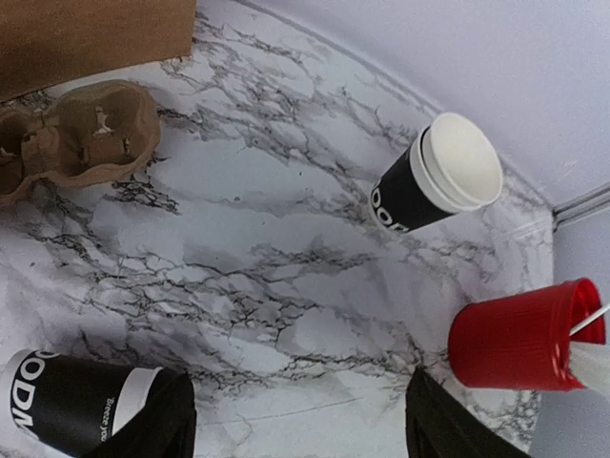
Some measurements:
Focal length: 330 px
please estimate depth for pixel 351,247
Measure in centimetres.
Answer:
32.8 cm.
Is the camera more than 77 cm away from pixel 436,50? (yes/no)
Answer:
No.
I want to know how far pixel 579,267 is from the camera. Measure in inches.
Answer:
17.9 in.
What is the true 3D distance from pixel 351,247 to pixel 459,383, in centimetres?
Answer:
20.8 cm.
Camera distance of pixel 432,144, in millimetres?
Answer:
235 mm.
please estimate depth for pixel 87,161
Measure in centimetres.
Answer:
26.0 cm.
